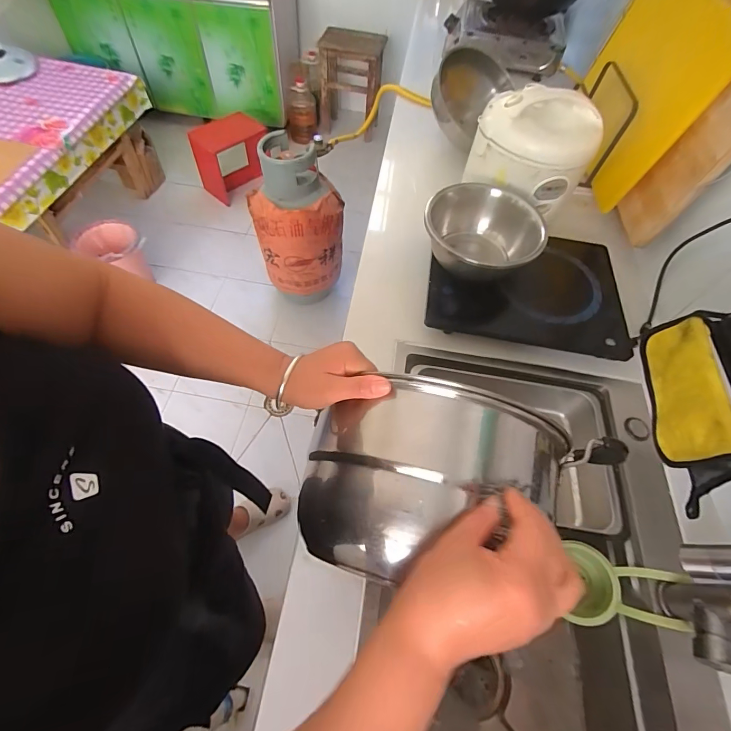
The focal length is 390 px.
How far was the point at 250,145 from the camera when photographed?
187.3 cm

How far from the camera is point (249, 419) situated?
1500mm

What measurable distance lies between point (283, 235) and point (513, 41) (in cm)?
96.7

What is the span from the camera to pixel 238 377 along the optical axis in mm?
392

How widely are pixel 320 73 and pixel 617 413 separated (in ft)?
7.96

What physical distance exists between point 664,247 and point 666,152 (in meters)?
0.18

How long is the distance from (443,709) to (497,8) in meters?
1.78

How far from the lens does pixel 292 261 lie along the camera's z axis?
57.09 inches

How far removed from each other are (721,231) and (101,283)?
89.7cm

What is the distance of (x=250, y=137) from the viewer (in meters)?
1.85

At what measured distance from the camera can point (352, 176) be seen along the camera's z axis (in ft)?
6.13

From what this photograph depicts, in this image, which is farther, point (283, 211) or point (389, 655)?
point (283, 211)

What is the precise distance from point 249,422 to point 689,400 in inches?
52.58

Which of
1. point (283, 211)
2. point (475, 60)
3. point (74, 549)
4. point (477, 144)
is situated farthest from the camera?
point (283, 211)

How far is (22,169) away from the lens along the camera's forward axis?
1288 millimetres

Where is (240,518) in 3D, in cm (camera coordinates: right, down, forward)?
(-40.8, 49.1, 127.7)

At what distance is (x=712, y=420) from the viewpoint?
42.9 centimetres

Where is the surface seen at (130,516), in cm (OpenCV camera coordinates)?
(-20.1, 12.8, 33.4)

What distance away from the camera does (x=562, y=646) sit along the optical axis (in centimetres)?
68.2

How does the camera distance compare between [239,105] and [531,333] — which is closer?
[531,333]

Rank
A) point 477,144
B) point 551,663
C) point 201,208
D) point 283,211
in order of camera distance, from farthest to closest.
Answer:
point 201,208 → point 283,211 → point 477,144 → point 551,663

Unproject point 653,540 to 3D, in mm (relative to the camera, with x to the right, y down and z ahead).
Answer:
(419, 253, 587)

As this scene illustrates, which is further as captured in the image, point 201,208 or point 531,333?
point 201,208
